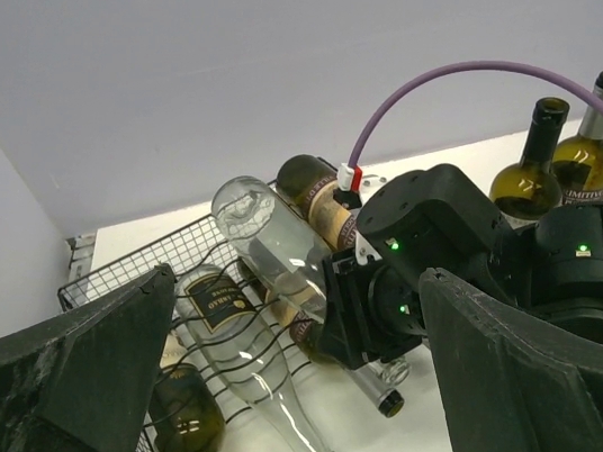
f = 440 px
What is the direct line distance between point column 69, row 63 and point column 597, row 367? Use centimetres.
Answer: 72.1 cm
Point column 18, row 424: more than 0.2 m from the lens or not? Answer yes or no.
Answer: no
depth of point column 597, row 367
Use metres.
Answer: 0.064 m
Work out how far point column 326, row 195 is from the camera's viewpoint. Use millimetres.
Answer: 521 mm
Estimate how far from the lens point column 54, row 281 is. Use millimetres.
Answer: 743 mm
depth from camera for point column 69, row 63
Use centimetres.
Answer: 62.7 cm
